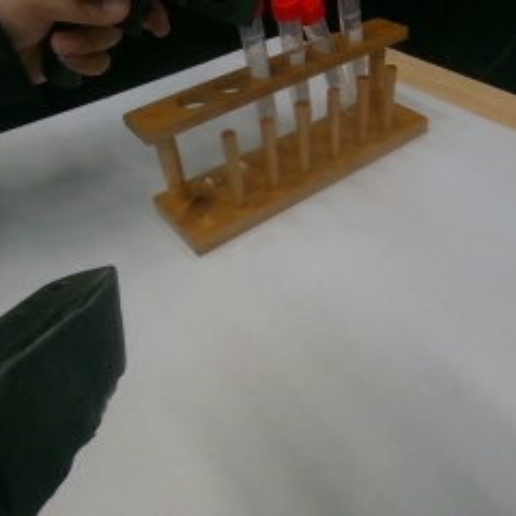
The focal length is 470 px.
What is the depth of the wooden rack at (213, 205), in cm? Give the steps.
Real size ≈ 19.3 cm
Opposite edges: (169, 181), (395, 91)
Apparent size = √((395 - 169)² + (181 - 91)²) = 243 px
Depth = focal length × real size / apparent size = 470 × 19.3 / 243 = 37.3 cm
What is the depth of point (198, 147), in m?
0.434
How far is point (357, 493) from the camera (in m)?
0.213
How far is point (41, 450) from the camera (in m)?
0.064
